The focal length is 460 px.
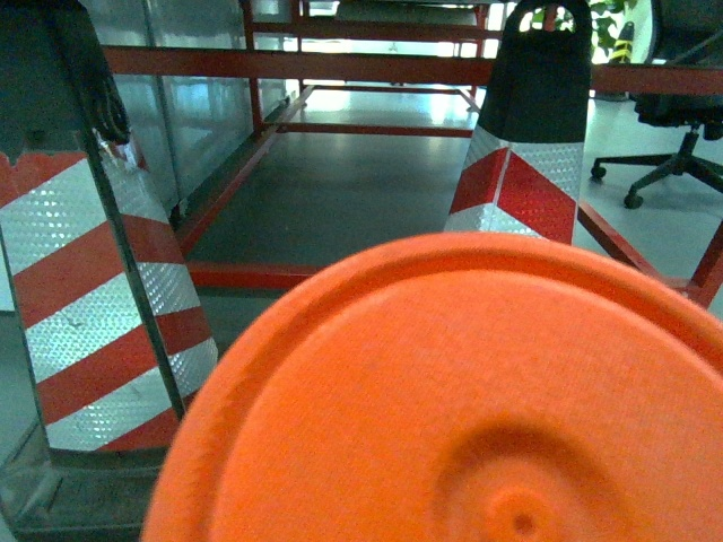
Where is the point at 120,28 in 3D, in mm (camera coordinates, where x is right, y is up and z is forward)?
(-572, 585, 1045)

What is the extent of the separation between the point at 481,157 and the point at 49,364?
592mm

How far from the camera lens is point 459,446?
0.066 metres

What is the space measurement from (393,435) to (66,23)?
0.546 meters

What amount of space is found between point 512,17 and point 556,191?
0.200 metres

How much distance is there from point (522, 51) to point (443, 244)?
1.681 ft

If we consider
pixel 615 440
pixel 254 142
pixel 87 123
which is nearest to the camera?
pixel 615 440

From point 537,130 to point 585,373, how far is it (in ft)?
1.680

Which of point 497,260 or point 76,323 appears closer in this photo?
point 497,260

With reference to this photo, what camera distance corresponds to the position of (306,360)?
0.073m

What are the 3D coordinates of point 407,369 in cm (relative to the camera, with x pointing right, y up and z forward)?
(0.6, -1.4, 7.1)

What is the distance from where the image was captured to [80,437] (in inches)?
23.94

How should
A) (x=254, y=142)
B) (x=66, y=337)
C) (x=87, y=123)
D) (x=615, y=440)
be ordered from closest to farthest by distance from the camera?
(x=615, y=440)
(x=87, y=123)
(x=66, y=337)
(x=254, y=142)

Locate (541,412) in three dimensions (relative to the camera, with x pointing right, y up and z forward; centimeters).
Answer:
(2.5, -1.9, 6.6)

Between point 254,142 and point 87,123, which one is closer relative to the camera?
point 87,123

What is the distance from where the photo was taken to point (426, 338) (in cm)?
7.3

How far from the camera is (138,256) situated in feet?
1.749

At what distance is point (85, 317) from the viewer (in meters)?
0.539

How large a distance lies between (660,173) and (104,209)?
6.331 feet

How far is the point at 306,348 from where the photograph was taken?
74mm

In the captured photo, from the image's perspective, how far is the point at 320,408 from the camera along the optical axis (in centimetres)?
7.1

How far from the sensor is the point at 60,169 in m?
0.468

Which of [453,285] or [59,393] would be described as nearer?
[453,285]
